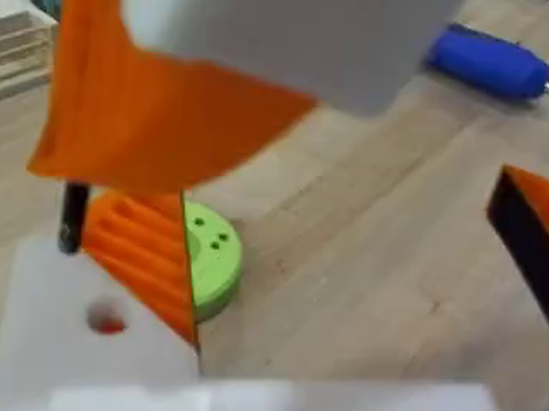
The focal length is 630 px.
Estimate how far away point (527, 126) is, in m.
0.53
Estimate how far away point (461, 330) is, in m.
0.36
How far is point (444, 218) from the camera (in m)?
0.43
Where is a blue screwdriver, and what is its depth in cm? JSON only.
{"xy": [479, 59], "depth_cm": 55.2}
